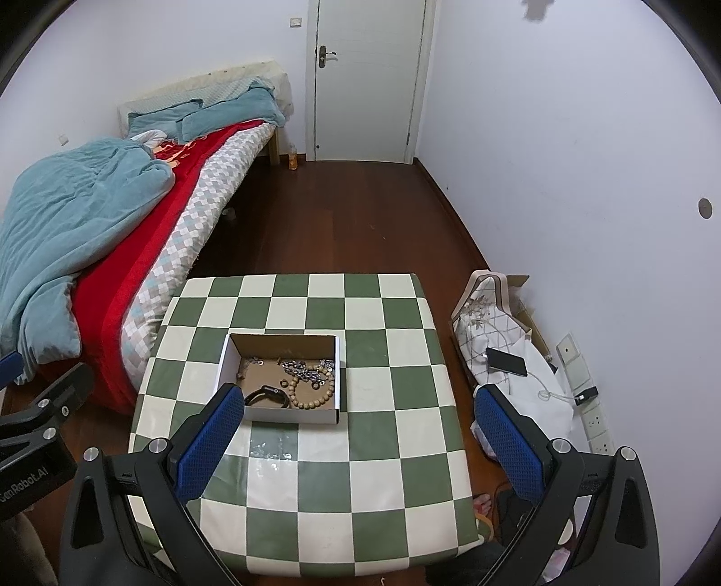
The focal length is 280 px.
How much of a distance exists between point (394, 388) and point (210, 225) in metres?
0.761

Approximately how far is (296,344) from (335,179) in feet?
5.897

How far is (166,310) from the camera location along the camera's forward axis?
0.556 metres

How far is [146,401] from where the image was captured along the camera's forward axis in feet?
1.236

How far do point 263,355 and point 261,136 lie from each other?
4.850ft

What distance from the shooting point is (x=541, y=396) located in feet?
2.144

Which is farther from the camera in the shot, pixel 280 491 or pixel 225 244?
pixel 225 244

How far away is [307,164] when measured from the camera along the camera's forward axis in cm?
211.5

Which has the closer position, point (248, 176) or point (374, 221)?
point (374, 221)

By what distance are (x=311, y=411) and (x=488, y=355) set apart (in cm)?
61.9

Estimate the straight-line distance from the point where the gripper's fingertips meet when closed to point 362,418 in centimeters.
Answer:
31.5

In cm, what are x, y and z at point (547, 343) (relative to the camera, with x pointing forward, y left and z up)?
(83.0, -67.9, -13.3)

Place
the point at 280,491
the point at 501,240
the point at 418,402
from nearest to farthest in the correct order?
the point at 280,491 < the point at 418,402 < the point at 501,240

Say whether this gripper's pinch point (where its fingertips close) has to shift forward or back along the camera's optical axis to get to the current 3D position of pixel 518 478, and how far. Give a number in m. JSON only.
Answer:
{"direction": "back", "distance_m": 0.062}

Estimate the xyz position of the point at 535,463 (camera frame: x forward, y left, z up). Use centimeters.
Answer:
(6.1, -5.3, -4.7)

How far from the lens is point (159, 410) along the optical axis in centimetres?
37.3

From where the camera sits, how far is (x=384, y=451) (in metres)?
0.377

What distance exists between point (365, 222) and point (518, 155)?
3.044 feet

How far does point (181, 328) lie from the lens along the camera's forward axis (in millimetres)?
489

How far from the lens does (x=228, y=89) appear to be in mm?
1453

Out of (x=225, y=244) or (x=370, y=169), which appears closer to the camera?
(x=225, y=244)

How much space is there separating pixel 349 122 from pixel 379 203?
893 mm

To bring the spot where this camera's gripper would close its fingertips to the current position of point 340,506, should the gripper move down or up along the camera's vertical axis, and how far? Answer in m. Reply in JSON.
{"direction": "down", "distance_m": 0.246}

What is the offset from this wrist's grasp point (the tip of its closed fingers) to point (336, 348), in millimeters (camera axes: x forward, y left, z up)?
(279, 33, -26)

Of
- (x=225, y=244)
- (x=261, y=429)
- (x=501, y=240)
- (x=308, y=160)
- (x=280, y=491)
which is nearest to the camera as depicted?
(x=280, y=491)

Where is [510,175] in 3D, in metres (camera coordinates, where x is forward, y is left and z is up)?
(0.978, -0.659, 0.567)

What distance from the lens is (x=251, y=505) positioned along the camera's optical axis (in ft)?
0.994
